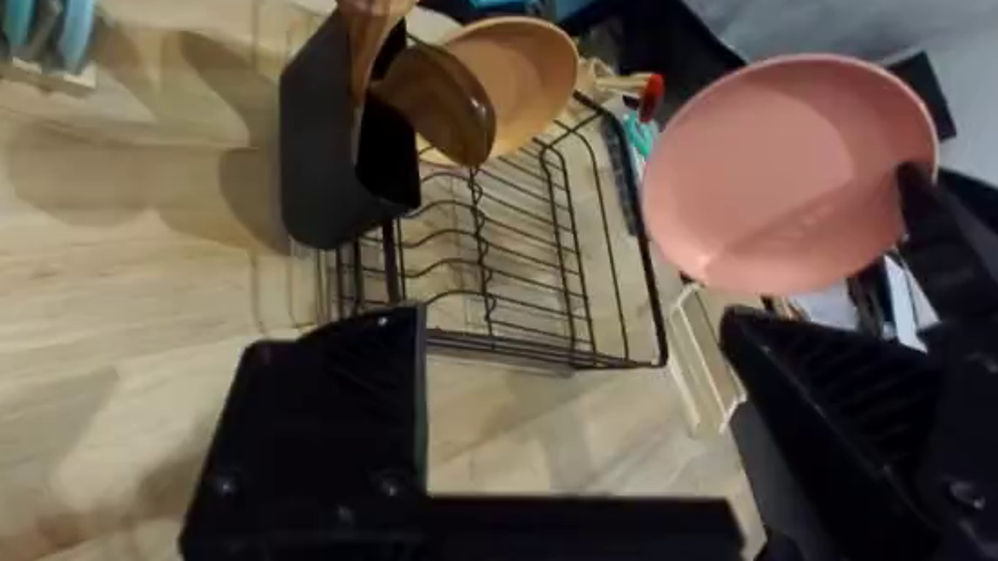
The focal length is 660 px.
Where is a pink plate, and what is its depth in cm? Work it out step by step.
Pixel: (770, 191)
Edges: (789, 57), (789, 293)
Span in pixels = 293 - 57 = 236 px
Real span: about 15.5 cm
Distance = focal length * real span / span in pixels = 660 * 15.5 / 236 = 43.3 cm
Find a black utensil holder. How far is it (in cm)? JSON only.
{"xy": [351, 186], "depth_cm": 39.1}
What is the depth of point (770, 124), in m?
0.43
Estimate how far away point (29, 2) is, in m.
0.32
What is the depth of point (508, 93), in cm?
61.9
